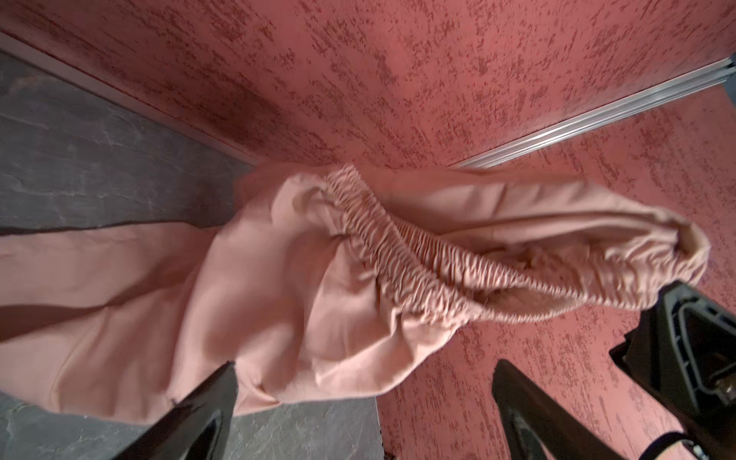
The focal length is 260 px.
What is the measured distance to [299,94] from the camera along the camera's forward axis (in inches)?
16.84

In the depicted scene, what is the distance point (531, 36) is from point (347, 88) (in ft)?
0.951

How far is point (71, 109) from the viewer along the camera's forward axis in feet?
1.008

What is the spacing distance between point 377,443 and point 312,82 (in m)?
0.806

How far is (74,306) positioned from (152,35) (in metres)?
0.300

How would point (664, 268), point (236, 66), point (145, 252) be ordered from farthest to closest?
point (236, 66) → point (145, 252) → point (664, 268)

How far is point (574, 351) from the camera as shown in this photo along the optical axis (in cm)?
61.2

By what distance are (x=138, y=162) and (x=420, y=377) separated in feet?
2.608

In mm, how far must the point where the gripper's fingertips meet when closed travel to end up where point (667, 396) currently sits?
227

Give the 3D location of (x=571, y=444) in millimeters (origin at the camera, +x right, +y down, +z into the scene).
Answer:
(48, 47, 61)

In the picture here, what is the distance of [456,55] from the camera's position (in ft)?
1.322

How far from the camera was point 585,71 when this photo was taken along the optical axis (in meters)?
0.490

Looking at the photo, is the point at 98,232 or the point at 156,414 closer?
the point at 156,414

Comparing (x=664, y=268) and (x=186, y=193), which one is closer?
(x=664, y=268)

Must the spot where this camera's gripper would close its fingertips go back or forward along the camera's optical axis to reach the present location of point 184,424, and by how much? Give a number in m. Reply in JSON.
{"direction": "back", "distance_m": 0.026}

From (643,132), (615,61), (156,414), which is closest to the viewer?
(156,414)

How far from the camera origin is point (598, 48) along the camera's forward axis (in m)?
0.441

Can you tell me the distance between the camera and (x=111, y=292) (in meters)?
0.291

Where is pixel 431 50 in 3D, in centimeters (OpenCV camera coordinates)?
(10.0, -25.0, 38.8)

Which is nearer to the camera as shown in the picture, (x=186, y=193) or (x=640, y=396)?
(x=186, y=193)

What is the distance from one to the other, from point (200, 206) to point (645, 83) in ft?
3.028

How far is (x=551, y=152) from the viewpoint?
27.40 inches

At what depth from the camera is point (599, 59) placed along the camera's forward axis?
0.463 meters

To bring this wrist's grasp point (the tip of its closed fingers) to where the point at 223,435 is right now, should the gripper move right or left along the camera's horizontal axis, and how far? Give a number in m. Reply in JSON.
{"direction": "left", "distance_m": 0.046}

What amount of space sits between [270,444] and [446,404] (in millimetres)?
498

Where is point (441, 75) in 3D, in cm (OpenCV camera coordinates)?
(13.0, -24.2, 43.9)

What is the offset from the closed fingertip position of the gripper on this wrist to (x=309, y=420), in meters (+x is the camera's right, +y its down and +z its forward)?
(-0.109, 0.301, 0.412)
